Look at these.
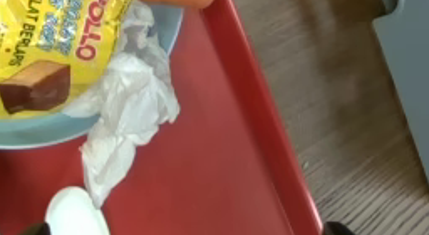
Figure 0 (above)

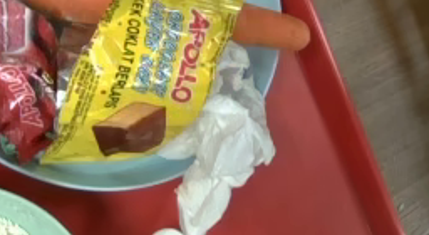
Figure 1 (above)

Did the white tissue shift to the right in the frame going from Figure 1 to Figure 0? No.
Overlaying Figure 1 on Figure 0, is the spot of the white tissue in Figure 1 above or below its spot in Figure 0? Below.
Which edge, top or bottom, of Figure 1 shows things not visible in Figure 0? Top.
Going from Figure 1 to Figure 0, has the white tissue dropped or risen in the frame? Risen.
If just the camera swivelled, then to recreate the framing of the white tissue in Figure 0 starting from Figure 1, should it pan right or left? Right.
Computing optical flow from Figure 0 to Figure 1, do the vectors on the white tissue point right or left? Right.
